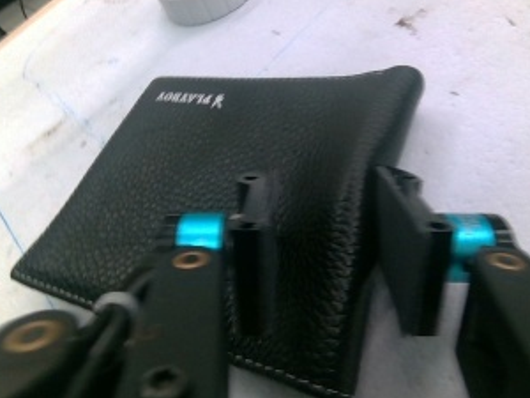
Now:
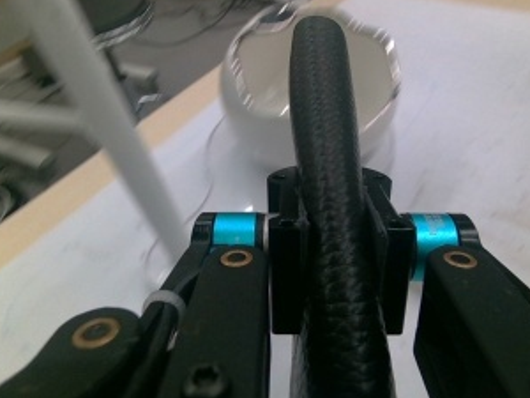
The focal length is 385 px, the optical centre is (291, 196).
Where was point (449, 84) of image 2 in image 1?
out of view
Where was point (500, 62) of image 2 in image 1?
out of view
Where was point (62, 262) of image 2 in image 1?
[82, 12]
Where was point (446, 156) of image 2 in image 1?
out of view
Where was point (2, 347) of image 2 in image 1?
[19, 87]
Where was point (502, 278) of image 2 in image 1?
on the gripper
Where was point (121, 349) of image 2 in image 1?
on the gripper
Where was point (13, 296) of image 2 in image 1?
[34, 47]
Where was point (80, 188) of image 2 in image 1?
out of view
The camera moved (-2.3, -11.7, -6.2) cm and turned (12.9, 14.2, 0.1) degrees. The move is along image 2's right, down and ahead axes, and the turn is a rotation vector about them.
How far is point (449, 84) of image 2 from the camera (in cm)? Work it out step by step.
Same point in image 1: out of view, so can't triangulate
Depth by eye ≈ 39.8 cm
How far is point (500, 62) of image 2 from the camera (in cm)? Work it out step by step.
Same point in image 1: out of view, so can't triangulate
Depth by eye ≈ 41.5 cm
